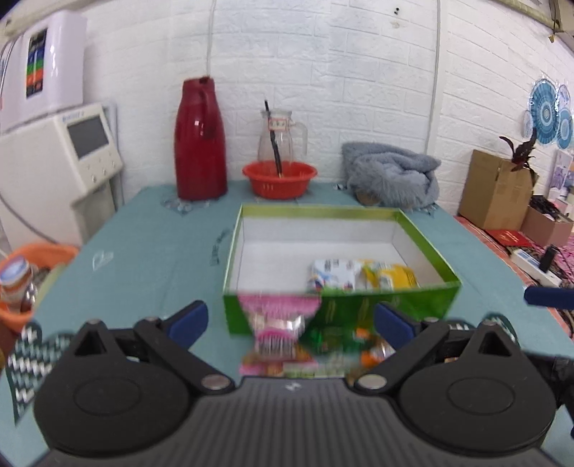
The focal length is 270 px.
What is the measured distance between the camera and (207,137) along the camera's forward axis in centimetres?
55.7

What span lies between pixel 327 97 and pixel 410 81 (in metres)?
0.268

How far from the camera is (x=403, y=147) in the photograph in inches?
29.29

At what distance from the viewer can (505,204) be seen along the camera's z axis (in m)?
0.706

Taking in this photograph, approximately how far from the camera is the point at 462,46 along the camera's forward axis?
568 millimetres

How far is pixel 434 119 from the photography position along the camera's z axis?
2.286 feet

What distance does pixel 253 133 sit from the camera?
0.686 meters

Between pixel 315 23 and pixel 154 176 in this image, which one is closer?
pixel 315 23

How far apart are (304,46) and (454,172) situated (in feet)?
2.102

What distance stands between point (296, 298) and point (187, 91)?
20.95 inches

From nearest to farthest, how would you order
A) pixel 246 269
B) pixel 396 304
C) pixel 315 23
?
1. pixel 396 304
2. pixel 246 269
3. pixel 315 23

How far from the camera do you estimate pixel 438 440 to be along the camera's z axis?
3.6 centimetres

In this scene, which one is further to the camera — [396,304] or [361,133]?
[361,133]

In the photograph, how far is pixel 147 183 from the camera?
71.0 cm

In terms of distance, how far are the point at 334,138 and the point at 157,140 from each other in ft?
1.672

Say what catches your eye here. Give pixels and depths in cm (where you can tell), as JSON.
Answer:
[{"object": "pink snack packet", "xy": [278, 323], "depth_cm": 23.6}, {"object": "crumpled grey fleece", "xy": [393, 176], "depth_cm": 60.3}, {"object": "open green box", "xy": [431, 298], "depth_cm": 27.8}, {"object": "teal table", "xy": [151, 230], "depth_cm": 47.9}, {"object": "white packet", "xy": [335, 275], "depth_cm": 34.4}, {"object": "glass pitcher", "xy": [282, 138]}]

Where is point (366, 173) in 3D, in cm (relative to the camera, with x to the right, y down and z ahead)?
(16.6, -15.3, 59.8)

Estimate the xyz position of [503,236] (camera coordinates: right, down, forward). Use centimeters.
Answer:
(70.2, -0.7, 70.5)
